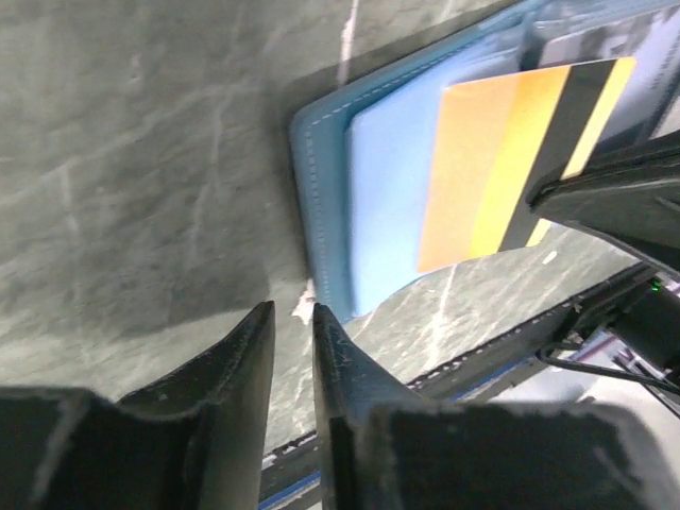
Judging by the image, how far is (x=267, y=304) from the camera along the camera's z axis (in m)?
0.137

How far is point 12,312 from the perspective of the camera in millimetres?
103

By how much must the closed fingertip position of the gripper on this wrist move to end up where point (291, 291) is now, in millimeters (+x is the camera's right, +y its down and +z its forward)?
(-1, -6, 11)

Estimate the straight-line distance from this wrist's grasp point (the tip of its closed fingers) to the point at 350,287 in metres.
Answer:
0.026

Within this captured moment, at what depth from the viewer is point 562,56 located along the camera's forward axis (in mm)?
130

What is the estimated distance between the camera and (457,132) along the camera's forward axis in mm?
133

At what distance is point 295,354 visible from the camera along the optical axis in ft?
0.622

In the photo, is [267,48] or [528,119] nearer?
[267,48]

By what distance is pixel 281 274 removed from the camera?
150mm

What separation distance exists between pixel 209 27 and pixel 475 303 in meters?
0.214

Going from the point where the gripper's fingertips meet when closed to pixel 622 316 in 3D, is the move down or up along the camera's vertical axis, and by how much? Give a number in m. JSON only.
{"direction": "down", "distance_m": 0.038}

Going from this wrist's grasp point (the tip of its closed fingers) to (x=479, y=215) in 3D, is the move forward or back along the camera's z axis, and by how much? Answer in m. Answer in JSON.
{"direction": "forward", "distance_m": 0.019}

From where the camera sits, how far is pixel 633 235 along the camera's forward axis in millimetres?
173

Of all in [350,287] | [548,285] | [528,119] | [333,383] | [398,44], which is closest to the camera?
[333,383]

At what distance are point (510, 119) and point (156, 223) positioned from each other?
10.4 cm

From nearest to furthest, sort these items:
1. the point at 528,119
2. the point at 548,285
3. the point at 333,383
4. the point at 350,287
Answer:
the point at 333,383
the point at 528,119
the point at 350,287
the point at 548,285

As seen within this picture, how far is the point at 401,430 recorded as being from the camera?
0.108 feet

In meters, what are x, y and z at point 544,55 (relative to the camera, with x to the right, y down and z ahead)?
(0.055, -0.054, 0.128)

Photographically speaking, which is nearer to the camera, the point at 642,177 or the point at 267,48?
the point at 267,48

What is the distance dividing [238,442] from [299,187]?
0.069 m

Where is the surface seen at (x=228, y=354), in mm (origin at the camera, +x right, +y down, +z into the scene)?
(-24, 21, 96)

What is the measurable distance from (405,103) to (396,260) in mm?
64

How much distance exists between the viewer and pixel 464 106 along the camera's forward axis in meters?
0.128

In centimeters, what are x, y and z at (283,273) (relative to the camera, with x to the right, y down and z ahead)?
(-1.9, 0.6, 15.0)

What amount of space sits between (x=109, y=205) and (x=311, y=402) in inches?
6.26

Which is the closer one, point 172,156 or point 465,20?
point 172,156

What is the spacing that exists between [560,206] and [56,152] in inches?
6.11
